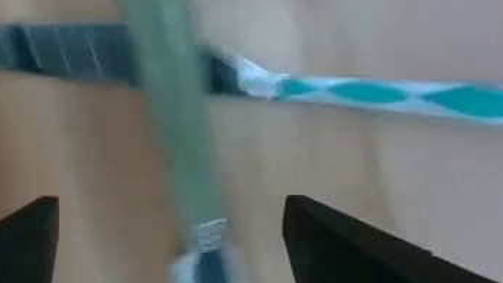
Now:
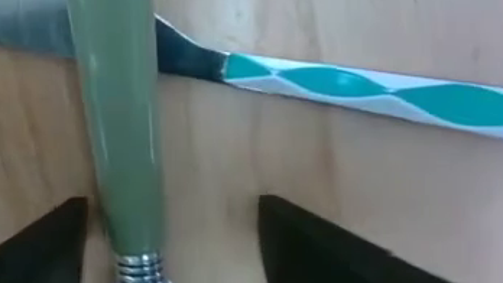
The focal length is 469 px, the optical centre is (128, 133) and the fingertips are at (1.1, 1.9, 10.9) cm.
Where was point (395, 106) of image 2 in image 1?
[422, 107]
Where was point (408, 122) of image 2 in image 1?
[435, 118]
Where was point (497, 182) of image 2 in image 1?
out of view
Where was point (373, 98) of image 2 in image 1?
[404, 103]
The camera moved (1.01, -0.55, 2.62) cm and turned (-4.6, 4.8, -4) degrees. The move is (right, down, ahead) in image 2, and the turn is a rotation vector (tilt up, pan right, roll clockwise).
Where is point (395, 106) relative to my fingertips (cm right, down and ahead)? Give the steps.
Same point in image 1: (422, 107)
Lens distortion: small
With the camera's turn undone = (422, 107) rotated by (4.6, -4.8, 4) degrees = (374, 90)
Disparity in x = 374 - 395 = -21 px
Pixels from centre = 374 - 128 = 246 px
Depth = (focal length * move right - pixels from centre * move ahead) / disparity = (469 * 1.01 - 246 * 2.62) / (-21) = (473.69 - 644.52) / (-21) = -170.83 / (-21) = 8.1 cm
Right of the camera = (x - centre x) * depth / focal length = (395 - 128) * 8.1 / 469 = 4.6 cm
Down from the camera = (y - centre y) * depth / focal length = (106 - 133) * 8.1 / 469 = -0.5 cm
From the fingertips = (right, down, depth) - fingertips = (4.6, -0.5, 8.1) - (1.1, 1.9, 10.9) = (3.5, -2.4, -2.8) cm
Between the fingers? no
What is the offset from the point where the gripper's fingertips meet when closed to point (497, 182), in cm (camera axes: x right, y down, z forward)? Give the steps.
Same point in image 1: out of view, so can't triangulate
Depth ≈ 9.9 cm
Right of the camera = (x - centre x) * depth / focal length = (497 - 128) * 9.9 / 469 = 7.8 cm
Down from the camera = (y - centre y) * depth / focal length = (182 - 133) * 9.9 / 469 = 1.0 cm
From the fingertips = (right, down, depth) - fingertips = (7.8, 1.0, 9.9) - (1.1, 1.9, 10.9) = (6.7, -0.9, -1.0) cm
Between the fingers? no
